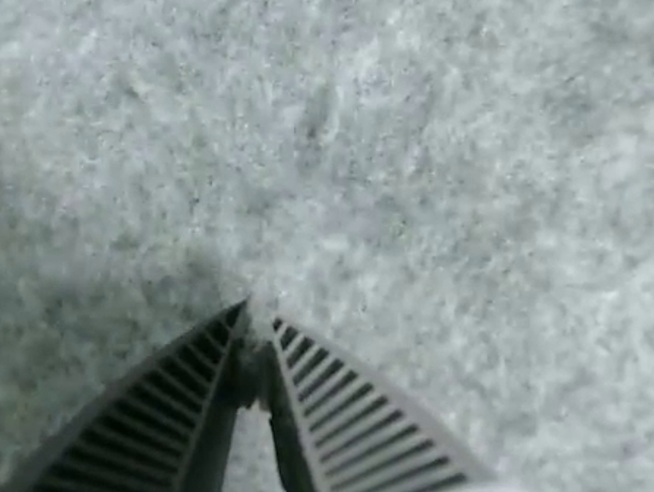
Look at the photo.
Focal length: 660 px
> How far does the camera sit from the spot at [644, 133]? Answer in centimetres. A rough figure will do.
14
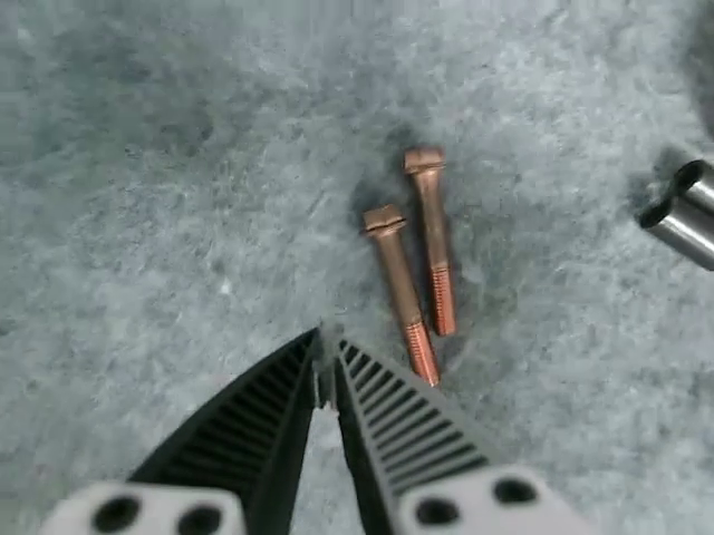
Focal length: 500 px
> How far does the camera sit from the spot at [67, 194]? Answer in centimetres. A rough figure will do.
19
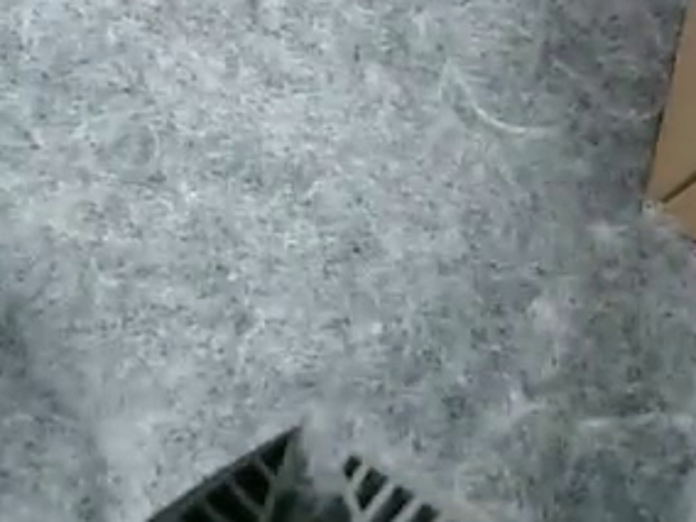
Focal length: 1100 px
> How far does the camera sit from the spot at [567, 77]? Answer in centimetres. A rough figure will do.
23
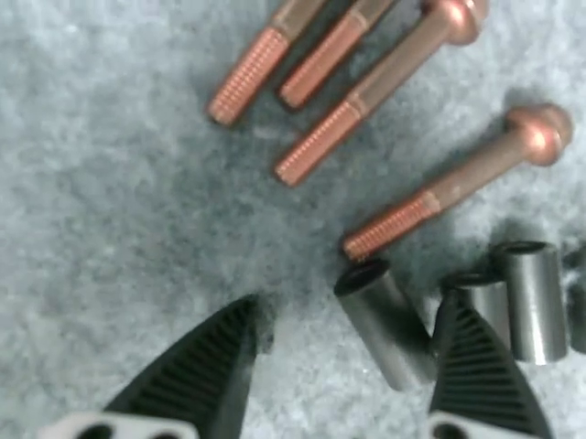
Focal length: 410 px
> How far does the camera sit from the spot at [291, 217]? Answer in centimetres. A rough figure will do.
12
